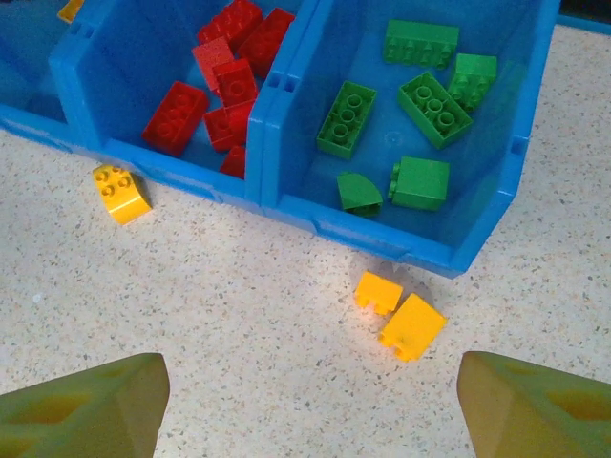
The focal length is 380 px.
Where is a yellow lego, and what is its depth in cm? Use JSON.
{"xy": [124, 200], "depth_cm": 32.8}
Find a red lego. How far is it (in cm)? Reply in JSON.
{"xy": [173, 124], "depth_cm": 33.9}
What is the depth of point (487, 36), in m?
0.323
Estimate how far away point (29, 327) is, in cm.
32.1
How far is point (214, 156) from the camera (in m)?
0.348
